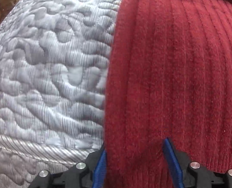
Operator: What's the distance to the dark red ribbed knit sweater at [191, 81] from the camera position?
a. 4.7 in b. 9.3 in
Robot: a. 4.7 in
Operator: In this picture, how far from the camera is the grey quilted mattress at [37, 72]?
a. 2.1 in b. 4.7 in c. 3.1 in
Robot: b. 4.7 in
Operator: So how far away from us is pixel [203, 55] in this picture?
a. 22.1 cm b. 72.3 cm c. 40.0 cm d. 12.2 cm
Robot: d. 12.2 cm
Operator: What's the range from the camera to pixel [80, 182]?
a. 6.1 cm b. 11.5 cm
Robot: a. 6.1 cm
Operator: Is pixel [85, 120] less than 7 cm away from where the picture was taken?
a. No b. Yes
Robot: a. No
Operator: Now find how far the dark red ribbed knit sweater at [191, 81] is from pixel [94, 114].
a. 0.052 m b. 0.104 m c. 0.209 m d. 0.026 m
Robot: b. 0.104 m
